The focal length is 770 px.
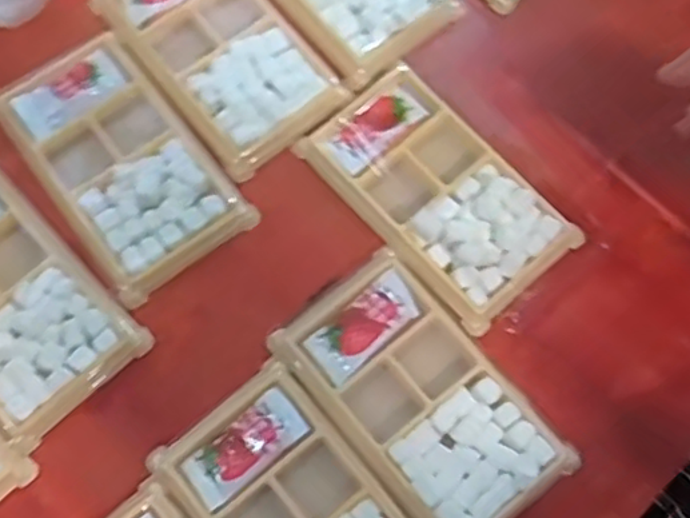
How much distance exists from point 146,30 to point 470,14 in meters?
0.182

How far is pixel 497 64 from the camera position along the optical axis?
1.430 ft

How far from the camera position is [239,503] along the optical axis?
0.350 m

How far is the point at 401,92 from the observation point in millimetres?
417

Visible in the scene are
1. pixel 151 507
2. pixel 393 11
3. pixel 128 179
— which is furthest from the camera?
pixel 393 11

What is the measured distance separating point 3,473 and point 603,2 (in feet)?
1.345

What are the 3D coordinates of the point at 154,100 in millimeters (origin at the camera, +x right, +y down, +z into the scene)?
(-102, -84, 407)

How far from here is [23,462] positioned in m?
0.351

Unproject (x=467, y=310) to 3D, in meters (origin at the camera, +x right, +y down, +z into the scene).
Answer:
(0.061, 0.026, 0.387)

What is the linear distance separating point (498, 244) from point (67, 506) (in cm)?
24.4

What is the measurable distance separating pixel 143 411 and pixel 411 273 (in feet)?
0.491

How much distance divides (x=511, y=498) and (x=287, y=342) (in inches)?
4.98

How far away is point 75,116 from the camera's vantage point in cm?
39.9

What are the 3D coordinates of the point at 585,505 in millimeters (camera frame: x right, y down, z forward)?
(113, 116, 366)

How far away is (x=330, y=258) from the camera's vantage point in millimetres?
400

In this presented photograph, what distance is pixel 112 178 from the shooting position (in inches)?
15.29

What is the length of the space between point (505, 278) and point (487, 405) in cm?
6.5

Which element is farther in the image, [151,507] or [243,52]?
[243,52]

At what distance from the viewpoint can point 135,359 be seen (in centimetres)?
37.1

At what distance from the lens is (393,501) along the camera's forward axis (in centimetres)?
35.9

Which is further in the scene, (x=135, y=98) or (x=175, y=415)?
(x=135, y=98)

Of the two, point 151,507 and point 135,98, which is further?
point 135,98

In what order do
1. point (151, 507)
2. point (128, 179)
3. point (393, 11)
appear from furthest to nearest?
point (393, 11) > point (128, 179) > point (151, 507)
